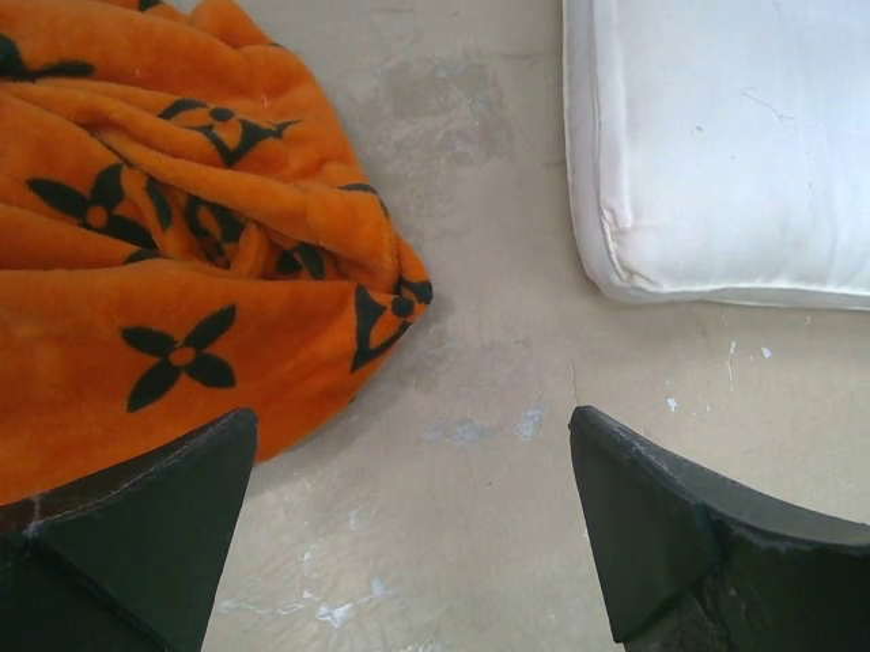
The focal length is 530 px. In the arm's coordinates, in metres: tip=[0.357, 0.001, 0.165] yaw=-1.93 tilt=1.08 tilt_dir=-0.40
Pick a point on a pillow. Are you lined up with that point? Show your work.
Pillow: at (734, 136)
Where the gripper would land if lowered vertically: (405, 440)
Gap right in the picture ≈ 0.153 m
Gap up in the picture ≈ 0.139 m
Picture right, in the arm's axes = (cos(yaw), sin(yaw)) = (cos(-1.93), sin(-1.93)) = (-0.352, -0.936)
Picture up, in the arm's axes = (-sin(yaw), cos(yaw)) = (0.936, -0.352)
Move = gap right * picture right + gap up * picture up = 0.153 * (-0.352, -0.936) + 0.139 * (0.936, -0.352) = (0.076, -0.192) m
New position = tip + move = (0.357, 0.001) + (0.076, -0.192) = (0.433, -0.191) m
Distance to move = sqrt(0.076^2 + (-0.192)^2) = 0.206 m
Lined up (within 0.02 m)? 0.206 >= 0.02, so no
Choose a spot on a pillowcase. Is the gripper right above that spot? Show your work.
Pillowcase: at (165, 260)
Where the gripper would land if lowered vertically: (405, 440)
Gap right in the picture ≈ -0.102 m
Gap up in the picture ≈ 0.070 m
Picture right, in the arm's axes = (cos(yaw), sin(yaw)) = (cos(-1.93), sin(-1.93)) = (-0.352, -0.936)
Picture up, in the arm's axes = (-sin(yaw), cos(yaw)) = (0.936, -0.352)
Move = gap right * picture right + gap up * picture up = -0.102 * (-0.352, -0.936) + 0.070 * (0.936, -0.352) = (0.101, 0.071) m
New position = tip + move = (0.357, 0.001) + (0.101, 0.071) = (0.458, 0.072) m
Distance to move = sqrt(0.101^2 + 0.071^2) = 0.123 m
Lined up (within 0.02 m)? 0.123 >= 0.02, so no
